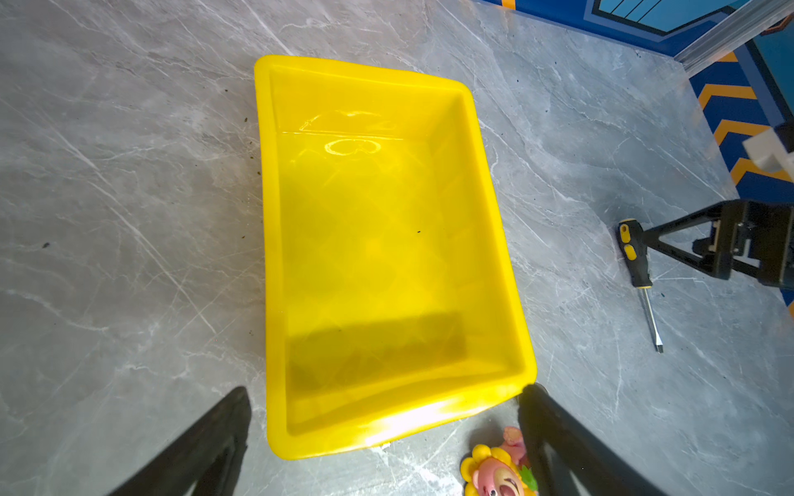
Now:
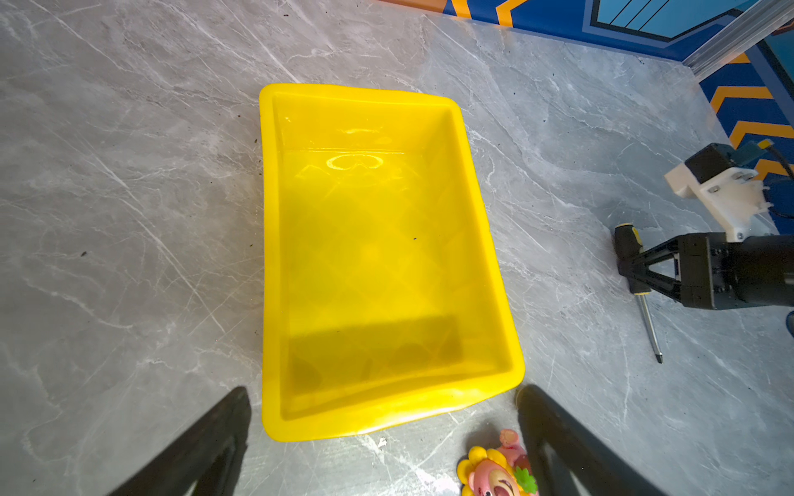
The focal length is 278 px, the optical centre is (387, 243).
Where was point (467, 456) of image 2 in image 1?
[470, 454]
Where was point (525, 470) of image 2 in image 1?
[529, 468]
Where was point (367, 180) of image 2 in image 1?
[368, 167]
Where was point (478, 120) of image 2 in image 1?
[482, 107]
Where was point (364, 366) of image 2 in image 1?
[368, 366]
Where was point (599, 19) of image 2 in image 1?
[601, 7]
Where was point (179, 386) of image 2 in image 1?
[165, 393]
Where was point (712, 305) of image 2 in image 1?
moved
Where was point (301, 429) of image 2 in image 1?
[310, 444]
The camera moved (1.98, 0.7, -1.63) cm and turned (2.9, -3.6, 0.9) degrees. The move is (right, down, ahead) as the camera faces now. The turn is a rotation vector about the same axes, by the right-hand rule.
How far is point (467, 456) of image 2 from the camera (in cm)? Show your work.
In image 1: (470, 454)
Lens distortion: small, but non-square pixels can throw off triangulation
Estimated depth ≈ 24.5 cm
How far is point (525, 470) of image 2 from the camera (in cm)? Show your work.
In image 1: (529, 468)
Lens distortion: small, but non-square pixels can throw off triangulation
Estimated depth ≈ 21.4 cm
